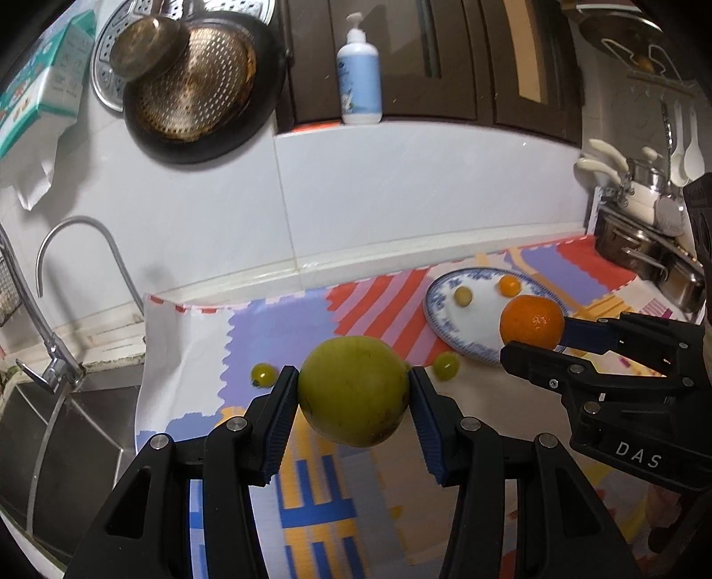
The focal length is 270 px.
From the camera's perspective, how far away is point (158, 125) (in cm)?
21.4

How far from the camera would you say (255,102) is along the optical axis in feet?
0.803

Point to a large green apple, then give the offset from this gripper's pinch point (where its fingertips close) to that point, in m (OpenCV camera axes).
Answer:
(354, 401), offset (0.001, 0.002, -0.034)

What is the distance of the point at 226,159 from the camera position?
300 millimetres

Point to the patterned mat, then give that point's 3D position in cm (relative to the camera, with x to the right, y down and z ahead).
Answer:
[285,321], at (-9.5, 2.6, 37.7)

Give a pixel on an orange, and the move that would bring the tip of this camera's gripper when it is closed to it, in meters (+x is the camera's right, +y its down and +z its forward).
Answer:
(532, 319), offset (0.092, -0.026, -0.012)

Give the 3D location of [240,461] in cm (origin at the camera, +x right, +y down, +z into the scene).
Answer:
(-3.2, 4.5, 6.4)

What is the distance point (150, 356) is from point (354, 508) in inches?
11.55

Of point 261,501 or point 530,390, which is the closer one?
point 261,501

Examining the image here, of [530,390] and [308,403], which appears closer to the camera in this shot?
[308,403]

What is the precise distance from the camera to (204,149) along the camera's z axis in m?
0.266

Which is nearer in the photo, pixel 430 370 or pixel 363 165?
pixel 430 370

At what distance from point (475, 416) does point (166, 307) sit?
40.5 centimetres

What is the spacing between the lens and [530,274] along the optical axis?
42.3 cm

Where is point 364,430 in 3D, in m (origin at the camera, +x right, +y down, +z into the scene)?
(0.005, 0.049, 0.097)

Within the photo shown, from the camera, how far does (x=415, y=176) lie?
37.6cm

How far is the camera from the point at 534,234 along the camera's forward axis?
47.4 cm

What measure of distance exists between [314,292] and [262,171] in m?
0.197

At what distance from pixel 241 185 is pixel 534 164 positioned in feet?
1.718

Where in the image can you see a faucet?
(58, 356)

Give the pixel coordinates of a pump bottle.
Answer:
[359, 80]

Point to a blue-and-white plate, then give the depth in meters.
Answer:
(434, 312), 0.347 meters

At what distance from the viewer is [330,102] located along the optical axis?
0.342 m
